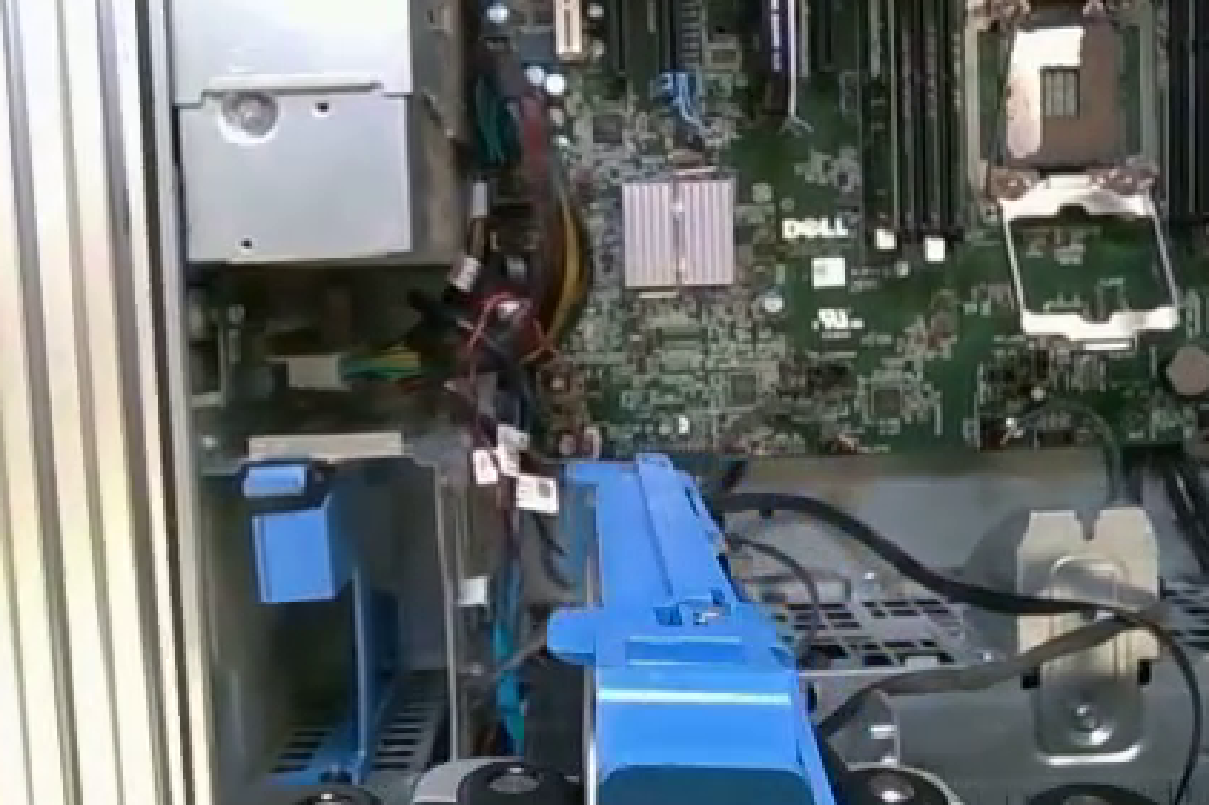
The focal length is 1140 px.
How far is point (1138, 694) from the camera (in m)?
0.39
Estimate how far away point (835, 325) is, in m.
0.46
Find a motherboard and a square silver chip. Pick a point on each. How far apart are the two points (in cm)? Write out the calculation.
Motherboard: at (892, 18), depth ≈ 45.2 cm
Square silver chip: at (674, 219), depth ≈ 45.6 cm
Offset in the image plane ≈ 11.8 cm
Depth offset = 45.6 − 45.2 = 0.4 cm
Total distance = √(offset in the image plane² + depth offset²) = √(11.8² + 0.4²) = 11.8 cm
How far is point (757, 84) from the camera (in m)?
0.46
